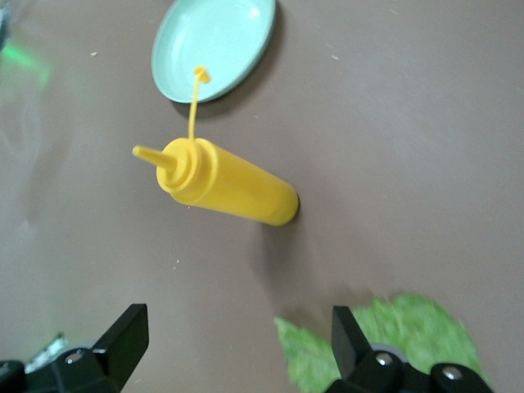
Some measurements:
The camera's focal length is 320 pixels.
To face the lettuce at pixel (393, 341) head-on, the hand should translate 0.114 m right and 0.063 m down.
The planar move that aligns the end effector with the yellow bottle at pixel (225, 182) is 0.015 m left and 0.064 m up.
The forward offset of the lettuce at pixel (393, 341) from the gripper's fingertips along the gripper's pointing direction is 0.076 m.
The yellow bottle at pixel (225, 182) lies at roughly 0.218 m from the camera.
